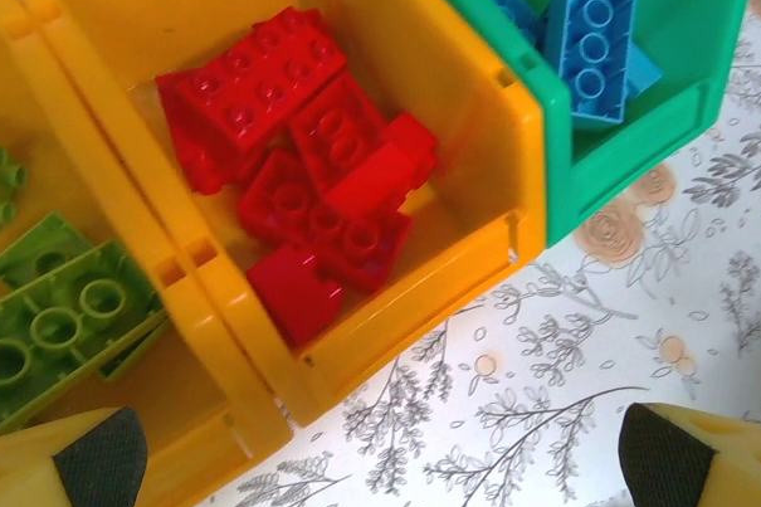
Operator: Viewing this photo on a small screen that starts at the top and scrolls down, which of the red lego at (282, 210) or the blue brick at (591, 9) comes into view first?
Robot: The blue brick
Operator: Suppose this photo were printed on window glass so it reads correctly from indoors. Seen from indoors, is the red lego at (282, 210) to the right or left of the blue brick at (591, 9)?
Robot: Left
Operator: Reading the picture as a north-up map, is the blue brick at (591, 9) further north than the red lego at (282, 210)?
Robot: Yes
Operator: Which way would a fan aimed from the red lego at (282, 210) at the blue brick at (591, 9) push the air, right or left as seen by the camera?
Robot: Right
